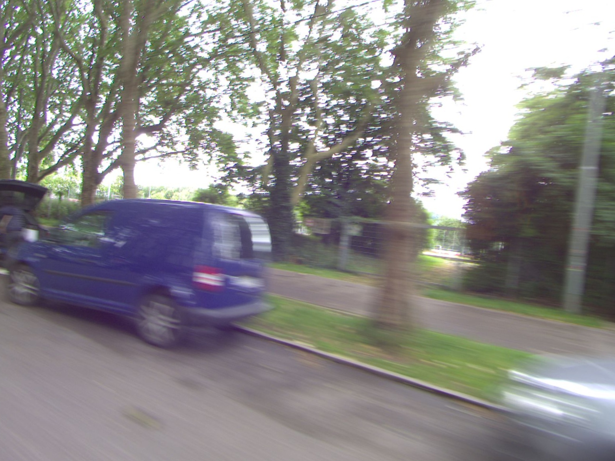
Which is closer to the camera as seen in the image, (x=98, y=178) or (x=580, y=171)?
(x=580, y=171)

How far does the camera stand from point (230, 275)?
4.92m

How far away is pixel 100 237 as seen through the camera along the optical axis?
5.18 meters

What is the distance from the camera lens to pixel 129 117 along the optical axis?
389 inches

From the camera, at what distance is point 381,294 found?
20.9 feet

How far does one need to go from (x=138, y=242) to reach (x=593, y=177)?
1439 cm

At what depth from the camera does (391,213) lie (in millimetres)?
6231

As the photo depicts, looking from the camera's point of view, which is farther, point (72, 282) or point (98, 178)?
point (98, 178)

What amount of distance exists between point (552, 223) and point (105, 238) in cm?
1276

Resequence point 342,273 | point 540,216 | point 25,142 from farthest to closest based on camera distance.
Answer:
point 25,142
point 342,273
point 540,216

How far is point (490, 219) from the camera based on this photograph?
42.3 ft

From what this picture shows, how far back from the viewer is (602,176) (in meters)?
12.4

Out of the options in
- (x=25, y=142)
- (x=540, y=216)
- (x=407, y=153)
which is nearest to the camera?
(x=407, y=153)

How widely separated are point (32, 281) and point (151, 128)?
66.7 ft

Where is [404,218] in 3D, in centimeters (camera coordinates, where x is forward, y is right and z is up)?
(608, 149, 18)

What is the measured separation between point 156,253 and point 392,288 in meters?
3.57

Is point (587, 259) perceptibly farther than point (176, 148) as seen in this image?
No

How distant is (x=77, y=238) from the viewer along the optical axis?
227 inches

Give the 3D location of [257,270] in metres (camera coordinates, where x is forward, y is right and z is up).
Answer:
(5.51, -0.71, -0.56)

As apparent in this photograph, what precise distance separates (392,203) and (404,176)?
43 cm

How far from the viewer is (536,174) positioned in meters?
12.8

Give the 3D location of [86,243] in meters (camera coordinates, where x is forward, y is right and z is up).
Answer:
(5.44, -3.14, -0.18)

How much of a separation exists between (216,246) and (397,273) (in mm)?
2960
